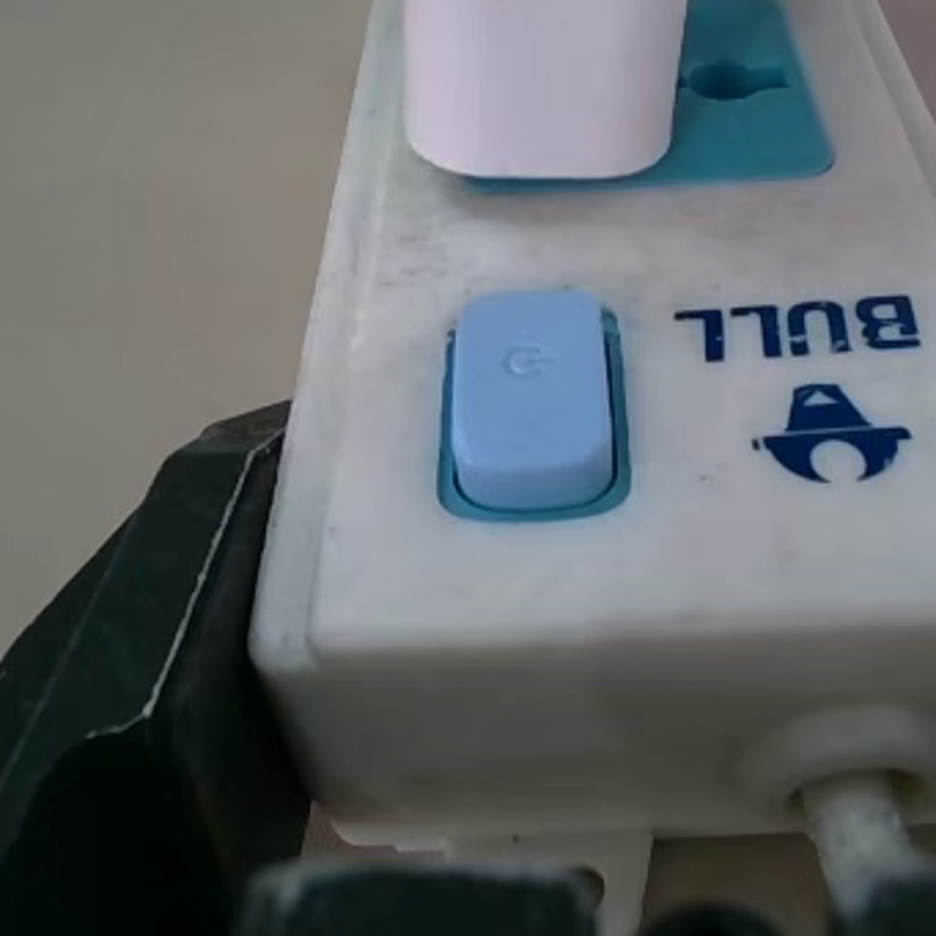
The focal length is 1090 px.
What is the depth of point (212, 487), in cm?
7.3
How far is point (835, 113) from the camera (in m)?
0.099
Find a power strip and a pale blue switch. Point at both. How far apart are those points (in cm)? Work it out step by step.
Power strip: at (855, 564), depth: about 6.6 cm
Pale blue switch: at (533, 432), depth: about 7.0 cm
Offset in the image plane: about 2.1 cm
Depth offset = 7.0 - 6.6 = 0.4 cm
Straight-line distance = sqrt(offset in the image plane^2 + depth offset^2) = sqrt(2.1^2 + 0.4^2) = 2.1 cm
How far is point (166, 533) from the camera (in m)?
0.069
